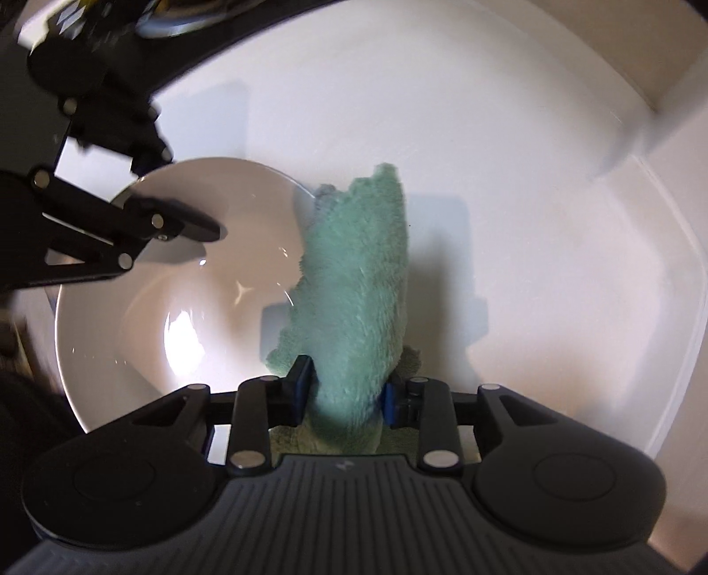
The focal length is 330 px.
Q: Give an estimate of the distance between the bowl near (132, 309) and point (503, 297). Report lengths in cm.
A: Approximately 25.4 cm
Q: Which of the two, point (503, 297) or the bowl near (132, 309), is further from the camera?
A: Point (503, 297)
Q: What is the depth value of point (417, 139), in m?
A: Approximately 0.239 m
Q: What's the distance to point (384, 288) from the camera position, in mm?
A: Approximately 121 mm
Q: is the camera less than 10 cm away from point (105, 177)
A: No
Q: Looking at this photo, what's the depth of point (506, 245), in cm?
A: Approximately 22.2 cm
